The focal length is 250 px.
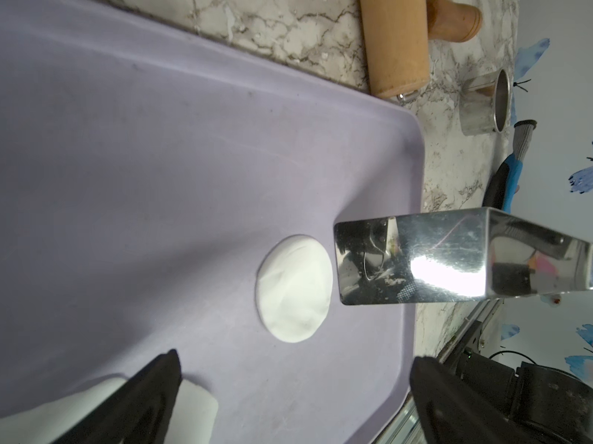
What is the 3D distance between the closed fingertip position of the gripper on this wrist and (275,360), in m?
0.070

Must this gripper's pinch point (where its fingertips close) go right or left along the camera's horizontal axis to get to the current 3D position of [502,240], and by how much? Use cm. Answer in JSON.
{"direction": "right", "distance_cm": 11.9}

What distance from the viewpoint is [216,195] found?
0.401ft

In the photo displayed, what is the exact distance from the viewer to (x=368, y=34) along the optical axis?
175 mm

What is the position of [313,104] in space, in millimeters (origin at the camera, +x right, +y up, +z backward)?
(11, 68, -156)

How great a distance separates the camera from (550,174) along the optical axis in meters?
0.500

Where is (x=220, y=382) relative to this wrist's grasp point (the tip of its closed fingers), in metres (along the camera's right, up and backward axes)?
(-0.040, -0.029, -0.038)

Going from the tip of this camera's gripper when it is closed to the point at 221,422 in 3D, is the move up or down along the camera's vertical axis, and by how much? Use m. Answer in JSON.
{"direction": "down", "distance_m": 0.052}

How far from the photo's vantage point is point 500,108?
32.3 centimetres

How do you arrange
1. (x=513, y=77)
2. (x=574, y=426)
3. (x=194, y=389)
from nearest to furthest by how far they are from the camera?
1. (x=194, y=389)
2. (x=574, y=426)
3. (x=513, y=77)

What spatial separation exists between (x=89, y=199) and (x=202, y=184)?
0.043 m

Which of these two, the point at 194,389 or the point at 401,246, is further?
the point at 401,246

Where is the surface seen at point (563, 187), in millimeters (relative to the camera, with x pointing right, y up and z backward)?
(519, 63, -490)

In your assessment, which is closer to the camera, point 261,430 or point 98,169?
point 98,169

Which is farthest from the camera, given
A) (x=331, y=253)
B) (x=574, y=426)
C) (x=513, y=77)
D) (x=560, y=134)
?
(x=513, y=77)

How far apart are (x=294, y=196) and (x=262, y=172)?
2.6 centimetres

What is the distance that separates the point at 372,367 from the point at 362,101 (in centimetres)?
21.8

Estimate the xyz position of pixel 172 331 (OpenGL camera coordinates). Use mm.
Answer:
(-58, -48, -114)

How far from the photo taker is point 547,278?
156mm

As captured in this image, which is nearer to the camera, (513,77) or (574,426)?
(574,426)

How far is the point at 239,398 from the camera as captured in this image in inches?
5.57

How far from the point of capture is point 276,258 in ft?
0.484

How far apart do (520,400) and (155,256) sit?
1.376ft

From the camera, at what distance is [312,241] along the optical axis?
16.6 centimetres

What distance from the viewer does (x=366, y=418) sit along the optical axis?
23.6 cm

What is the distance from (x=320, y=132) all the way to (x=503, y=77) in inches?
11.87

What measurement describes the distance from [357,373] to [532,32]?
67.0 cm
